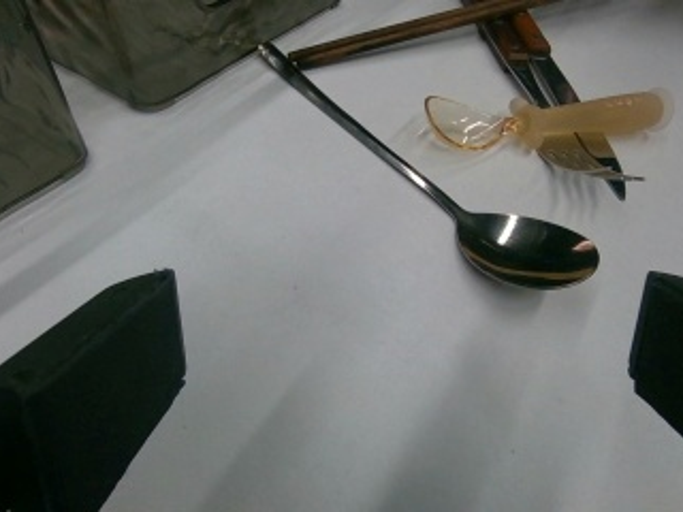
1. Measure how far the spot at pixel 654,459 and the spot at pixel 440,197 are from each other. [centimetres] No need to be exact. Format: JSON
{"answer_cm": 11}
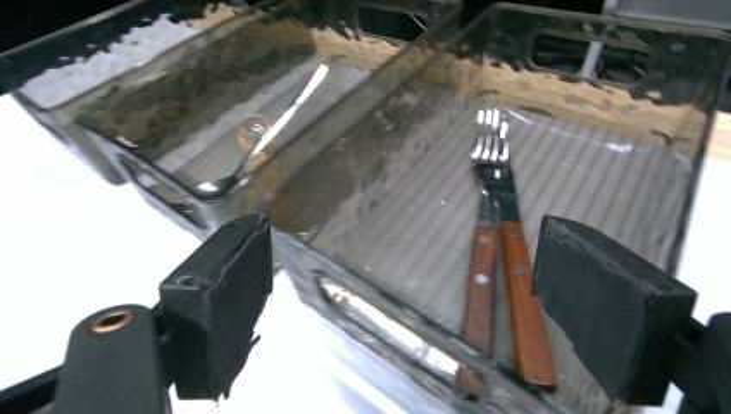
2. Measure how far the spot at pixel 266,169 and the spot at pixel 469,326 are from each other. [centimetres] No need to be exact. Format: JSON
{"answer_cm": 13}
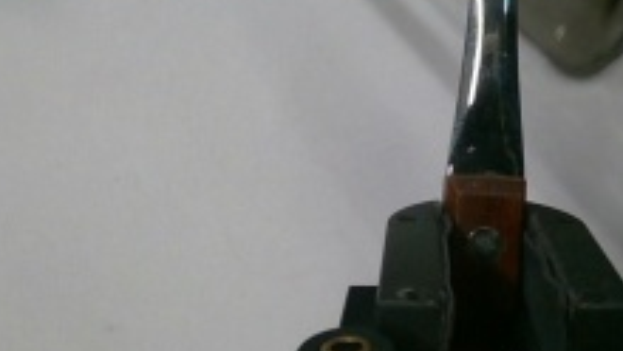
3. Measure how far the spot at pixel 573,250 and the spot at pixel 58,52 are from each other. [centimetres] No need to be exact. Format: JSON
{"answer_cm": 21}
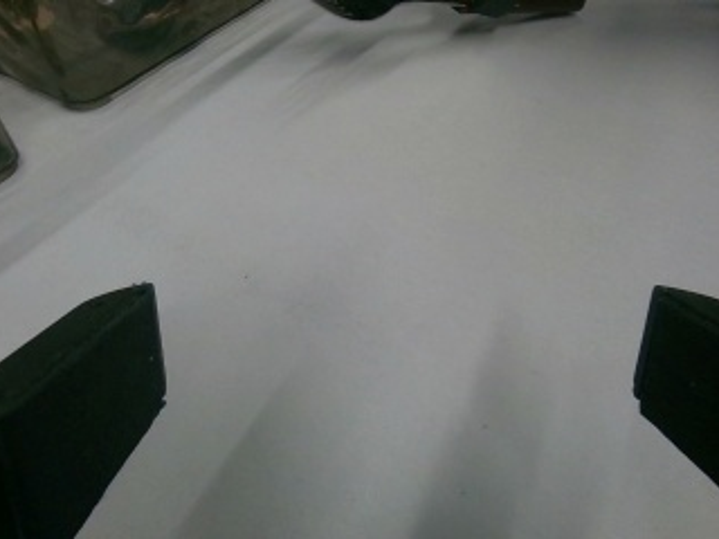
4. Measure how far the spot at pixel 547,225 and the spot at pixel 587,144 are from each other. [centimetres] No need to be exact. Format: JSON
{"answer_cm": 6}
